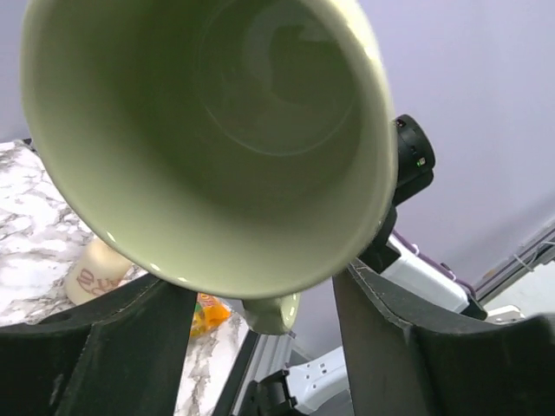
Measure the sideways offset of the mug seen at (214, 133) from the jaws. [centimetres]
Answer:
Left by 2.0 cm.
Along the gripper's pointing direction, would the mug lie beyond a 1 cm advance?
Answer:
Yes.
